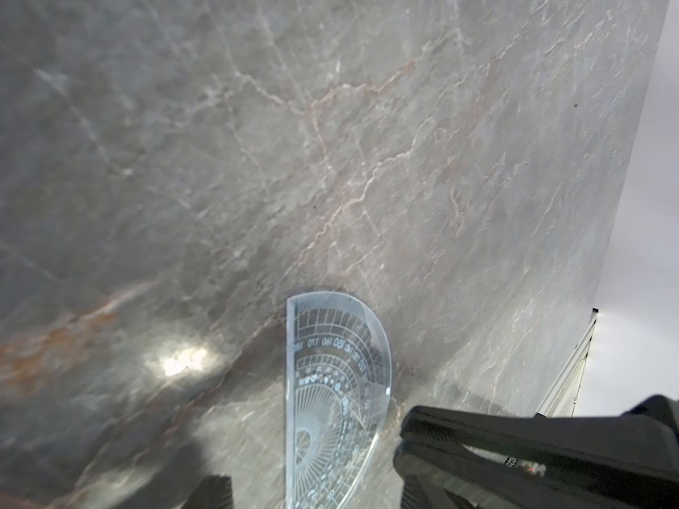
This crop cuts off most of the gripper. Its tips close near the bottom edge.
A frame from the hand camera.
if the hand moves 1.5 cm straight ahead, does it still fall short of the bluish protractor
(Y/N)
Y.
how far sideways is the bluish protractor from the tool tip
Right by 0.9 cm.
